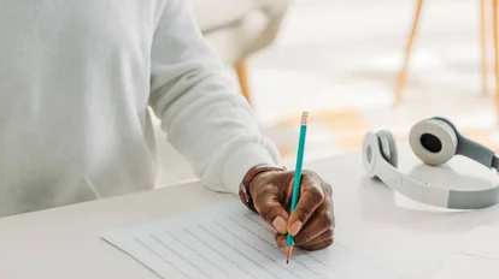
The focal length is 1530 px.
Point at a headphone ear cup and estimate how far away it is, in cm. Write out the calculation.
Pixel: (434, 141)
Opposite edges: (410, 131), (456, 152)
Apparent size = √((456 − 410)² + (152 − 131)²) = 51 px
Real size ≈ 5.9 cm
Depth = focal length × real size ÷ apparent size = 1530 × 5.9 ÷ 51 = 177.0 cm
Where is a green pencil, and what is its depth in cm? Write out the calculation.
Pixel: (297, 177)
Opposite edges: (287, 262), (305, 112)
Apparent size = √((305 − 287)² + (262 − 112)²) = 151 px
Real size ≈ 14.7 cm
Depth = focal length × real size ÷ apparent size = 1530 × 14.7 ÷ 151 = 148.9 cm
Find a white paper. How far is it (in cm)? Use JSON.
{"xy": [256, 272], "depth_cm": 151.7}
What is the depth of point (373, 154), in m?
1.764
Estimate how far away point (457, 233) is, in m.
1.624
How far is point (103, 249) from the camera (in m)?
1.570
